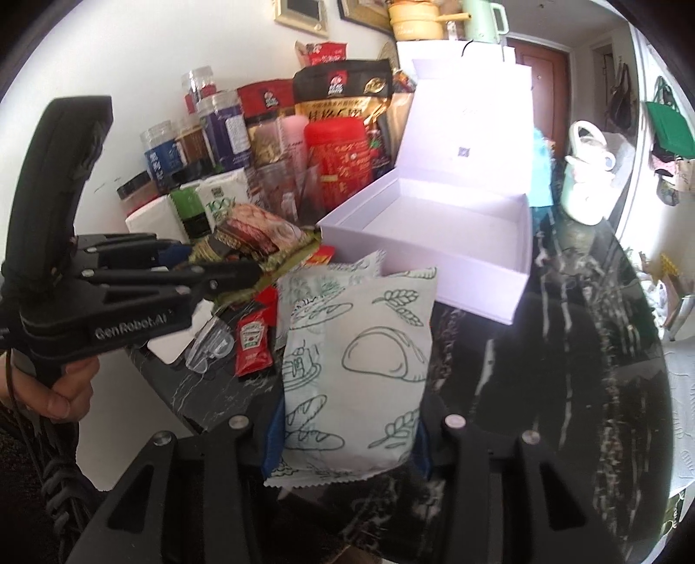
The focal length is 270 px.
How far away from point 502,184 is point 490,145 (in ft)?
0.23

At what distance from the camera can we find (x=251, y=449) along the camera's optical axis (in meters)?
0.07

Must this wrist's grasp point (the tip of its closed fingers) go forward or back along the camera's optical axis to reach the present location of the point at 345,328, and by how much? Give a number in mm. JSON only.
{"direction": "back", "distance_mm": 36}

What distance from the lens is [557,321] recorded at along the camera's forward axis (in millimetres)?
210

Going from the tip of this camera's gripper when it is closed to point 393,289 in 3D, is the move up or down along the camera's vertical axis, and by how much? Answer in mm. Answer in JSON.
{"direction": "up", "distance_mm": 40}

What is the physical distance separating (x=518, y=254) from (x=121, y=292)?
1.208ft

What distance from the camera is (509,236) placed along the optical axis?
31.6 cm

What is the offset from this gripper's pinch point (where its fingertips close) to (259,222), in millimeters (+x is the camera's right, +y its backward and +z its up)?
(-56, -34, 88)

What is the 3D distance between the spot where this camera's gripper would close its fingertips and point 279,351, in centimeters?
12.6

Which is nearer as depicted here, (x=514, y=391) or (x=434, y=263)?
(x=514, y=391)

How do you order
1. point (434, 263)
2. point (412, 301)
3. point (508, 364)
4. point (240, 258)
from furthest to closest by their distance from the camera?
1. point (434, 263)
2. point (508, 364)
3. point (240, 258)
4. point (412, 301)

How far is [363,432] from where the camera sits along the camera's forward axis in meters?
0.07

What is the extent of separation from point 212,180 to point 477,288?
1.025 ft

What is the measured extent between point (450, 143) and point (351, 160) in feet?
0.55

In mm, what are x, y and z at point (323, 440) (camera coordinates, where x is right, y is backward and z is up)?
(-7, -78, -45)

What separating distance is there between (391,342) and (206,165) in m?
0.35

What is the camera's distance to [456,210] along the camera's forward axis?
38.2cm

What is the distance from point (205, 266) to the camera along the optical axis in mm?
128

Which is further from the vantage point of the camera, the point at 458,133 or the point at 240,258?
the point at 458,133

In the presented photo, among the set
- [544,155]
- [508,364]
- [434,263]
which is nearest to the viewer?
[508,364]

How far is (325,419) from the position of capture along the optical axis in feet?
0.26

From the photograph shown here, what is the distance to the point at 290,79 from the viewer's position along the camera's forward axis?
451mm

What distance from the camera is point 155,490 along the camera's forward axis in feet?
0.13

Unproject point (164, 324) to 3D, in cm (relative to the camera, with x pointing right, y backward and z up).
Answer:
(-7.1, -8.8, -0.9)

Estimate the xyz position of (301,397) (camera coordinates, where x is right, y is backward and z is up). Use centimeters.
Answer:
(-1.5, -8.8, -3.4)

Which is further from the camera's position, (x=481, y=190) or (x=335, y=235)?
(x=481, y=190)

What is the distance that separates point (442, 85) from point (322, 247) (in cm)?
40.5
